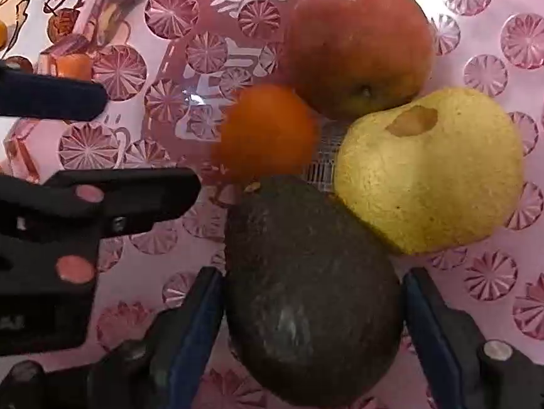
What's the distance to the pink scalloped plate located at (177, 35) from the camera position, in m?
0.185 m
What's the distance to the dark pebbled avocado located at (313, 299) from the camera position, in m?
0.098 m
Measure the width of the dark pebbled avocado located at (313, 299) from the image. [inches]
2.0 in
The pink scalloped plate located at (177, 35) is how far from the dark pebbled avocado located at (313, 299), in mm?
155 mm
